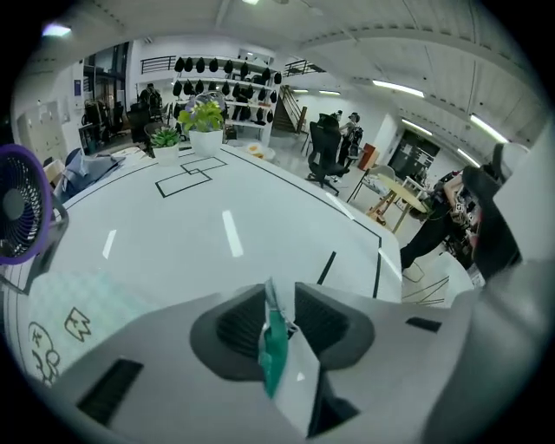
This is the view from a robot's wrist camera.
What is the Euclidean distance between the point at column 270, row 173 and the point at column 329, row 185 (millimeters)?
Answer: 1913 mm
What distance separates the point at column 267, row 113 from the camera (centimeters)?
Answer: 226.0 cm
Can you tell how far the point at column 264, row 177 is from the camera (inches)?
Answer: 11.5 in
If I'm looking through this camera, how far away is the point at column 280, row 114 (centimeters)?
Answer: 500.5 cm
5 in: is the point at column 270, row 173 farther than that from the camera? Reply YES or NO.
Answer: YES
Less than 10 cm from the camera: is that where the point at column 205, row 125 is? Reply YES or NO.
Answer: NO
